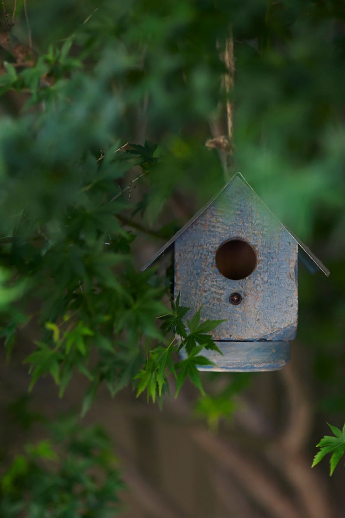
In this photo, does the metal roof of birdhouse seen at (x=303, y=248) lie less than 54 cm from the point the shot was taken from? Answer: No.
